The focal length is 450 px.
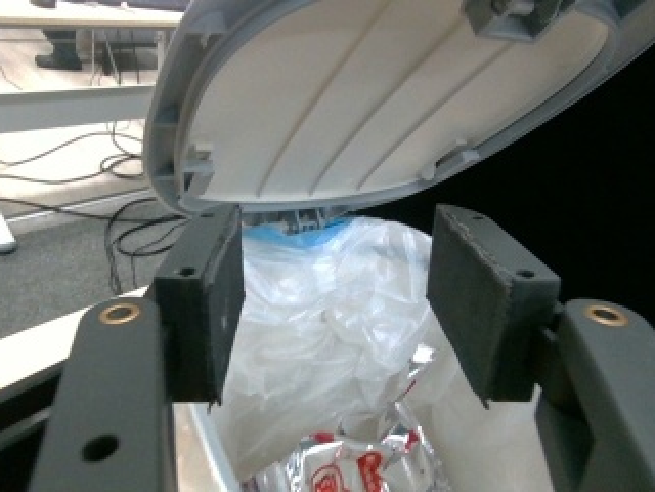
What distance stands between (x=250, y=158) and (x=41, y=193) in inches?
74.51

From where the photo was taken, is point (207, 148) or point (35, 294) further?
point (35, 294)

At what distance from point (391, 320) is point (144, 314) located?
0.23 m

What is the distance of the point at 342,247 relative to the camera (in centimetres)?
27.4

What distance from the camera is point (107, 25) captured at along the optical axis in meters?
1.25

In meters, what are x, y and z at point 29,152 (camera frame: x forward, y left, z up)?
(1.964, 1.362, 0.426)

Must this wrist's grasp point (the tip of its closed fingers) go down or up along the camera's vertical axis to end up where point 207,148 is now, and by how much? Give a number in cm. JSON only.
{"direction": "up", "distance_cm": 3.5}

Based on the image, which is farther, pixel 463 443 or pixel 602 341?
pixel 463 443

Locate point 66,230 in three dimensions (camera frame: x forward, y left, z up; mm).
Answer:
(1589, 960, 57)

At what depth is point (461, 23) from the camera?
147 millimetres

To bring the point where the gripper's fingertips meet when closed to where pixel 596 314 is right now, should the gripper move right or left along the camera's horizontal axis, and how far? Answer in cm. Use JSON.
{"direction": "right", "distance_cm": 4.4}

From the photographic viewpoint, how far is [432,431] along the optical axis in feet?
0.96

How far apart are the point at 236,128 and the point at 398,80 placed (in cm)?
6.6

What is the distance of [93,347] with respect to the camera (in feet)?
0.21

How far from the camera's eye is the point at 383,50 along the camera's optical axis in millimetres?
153

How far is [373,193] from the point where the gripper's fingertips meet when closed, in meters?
0.17

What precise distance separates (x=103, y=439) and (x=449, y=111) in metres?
0.20

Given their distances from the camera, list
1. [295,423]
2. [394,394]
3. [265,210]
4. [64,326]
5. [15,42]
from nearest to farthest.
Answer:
[265,210] → [295,423] → [394,394] → [64,326] → [15,42]

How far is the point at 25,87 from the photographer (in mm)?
2459

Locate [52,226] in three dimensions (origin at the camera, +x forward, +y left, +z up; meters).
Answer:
(1.587, 1.013, 0.072)

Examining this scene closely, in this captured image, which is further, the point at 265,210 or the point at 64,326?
the point at 64,326

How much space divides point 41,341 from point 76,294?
40.73 inches

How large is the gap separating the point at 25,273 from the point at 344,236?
1481 mm

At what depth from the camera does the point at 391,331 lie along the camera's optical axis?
0.28 metres

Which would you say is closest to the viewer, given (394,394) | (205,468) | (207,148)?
(205,468)

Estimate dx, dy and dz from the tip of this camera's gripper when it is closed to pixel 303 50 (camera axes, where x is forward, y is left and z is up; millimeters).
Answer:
(33, 8, 57)

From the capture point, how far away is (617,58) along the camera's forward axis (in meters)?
0.18
